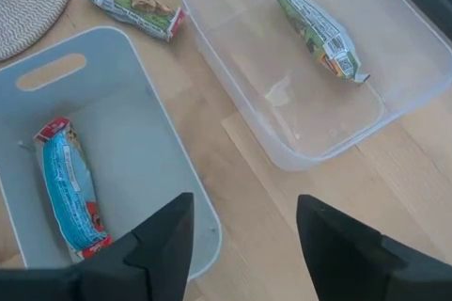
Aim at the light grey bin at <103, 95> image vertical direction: up
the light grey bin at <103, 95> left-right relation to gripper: left
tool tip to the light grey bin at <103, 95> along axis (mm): 204
